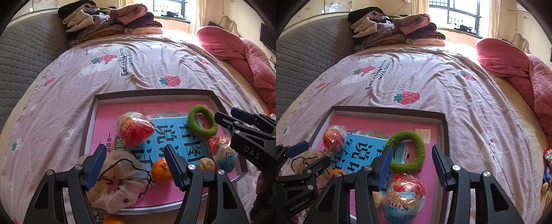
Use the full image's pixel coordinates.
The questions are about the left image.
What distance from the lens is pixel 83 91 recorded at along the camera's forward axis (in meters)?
0.277

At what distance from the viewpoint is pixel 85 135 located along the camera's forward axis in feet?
0.576

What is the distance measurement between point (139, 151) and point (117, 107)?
0.363ft

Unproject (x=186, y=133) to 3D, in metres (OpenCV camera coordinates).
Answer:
(0.100, 0.030, 0.194)

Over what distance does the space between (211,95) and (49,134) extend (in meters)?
0.429

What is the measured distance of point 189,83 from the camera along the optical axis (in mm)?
290

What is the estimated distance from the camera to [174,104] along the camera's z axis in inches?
9.34

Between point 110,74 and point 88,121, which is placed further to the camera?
point 110,74

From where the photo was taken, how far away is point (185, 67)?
341mm

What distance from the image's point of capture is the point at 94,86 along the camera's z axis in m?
0.287

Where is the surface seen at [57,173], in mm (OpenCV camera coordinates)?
(-67, 47, 64)

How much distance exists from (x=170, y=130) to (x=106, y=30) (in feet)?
3.594

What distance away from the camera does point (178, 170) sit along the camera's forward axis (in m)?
0.072

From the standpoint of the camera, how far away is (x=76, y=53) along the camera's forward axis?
0.482 meters

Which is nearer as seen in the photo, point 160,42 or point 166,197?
point 166,197

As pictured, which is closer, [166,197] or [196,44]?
[166,197]

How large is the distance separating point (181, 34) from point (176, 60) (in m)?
0.863

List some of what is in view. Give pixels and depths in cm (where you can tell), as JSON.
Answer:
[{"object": "grey quilted headboard", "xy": [25, 51]}, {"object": "shallow cardboard box", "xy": [155, 92], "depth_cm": 23.7}, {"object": "cream gauze pouch", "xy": [121, 175], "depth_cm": 13.1}, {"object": "pink quilt", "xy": [241, 56]}, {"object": "green fuzzy ring", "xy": [201, 132]}, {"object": "walnut", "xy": [205, 164], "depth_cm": 12.9}]
